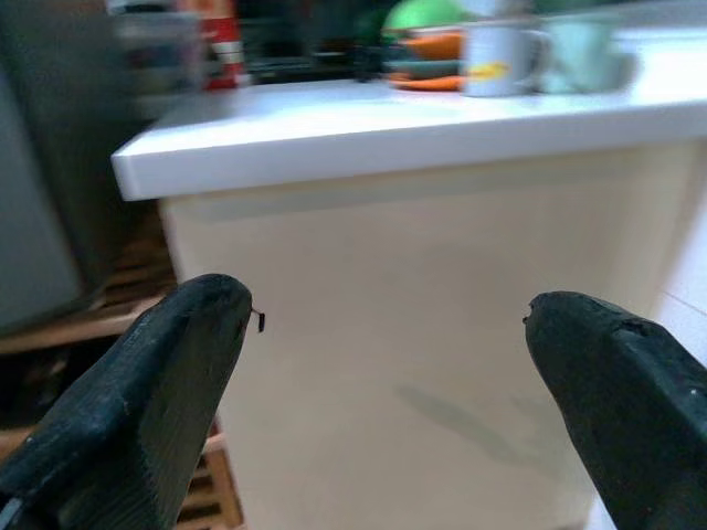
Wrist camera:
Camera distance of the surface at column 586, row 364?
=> 79 mm.
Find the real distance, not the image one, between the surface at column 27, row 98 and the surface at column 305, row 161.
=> 218 mm.
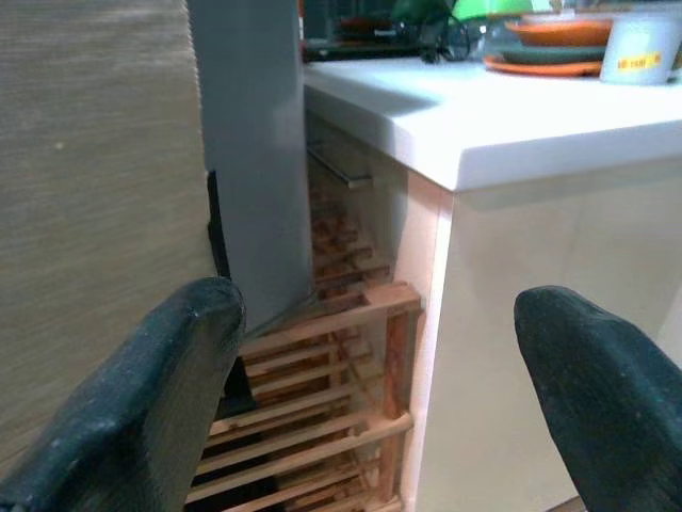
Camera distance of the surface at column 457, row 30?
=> 888 mm.
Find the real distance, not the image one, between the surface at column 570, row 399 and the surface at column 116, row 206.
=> 215 mm.
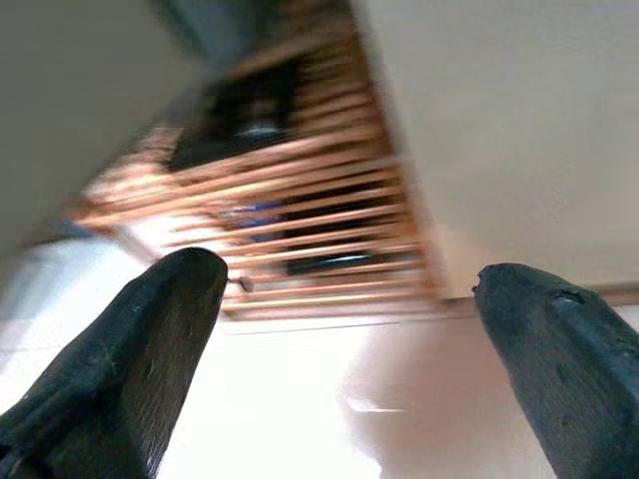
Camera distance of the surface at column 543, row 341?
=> 74 mm.
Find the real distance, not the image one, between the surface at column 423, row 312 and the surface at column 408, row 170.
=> 412 mm.
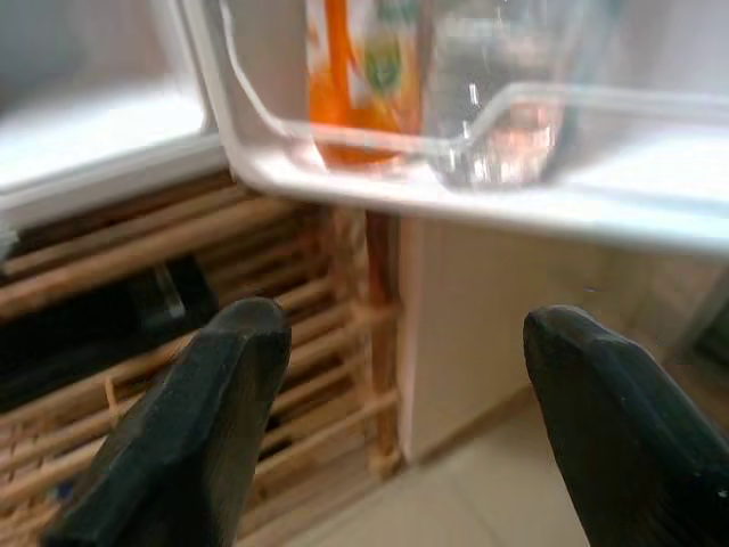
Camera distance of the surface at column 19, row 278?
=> 335 mm.
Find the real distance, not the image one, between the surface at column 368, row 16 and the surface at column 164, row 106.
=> 241 mm.
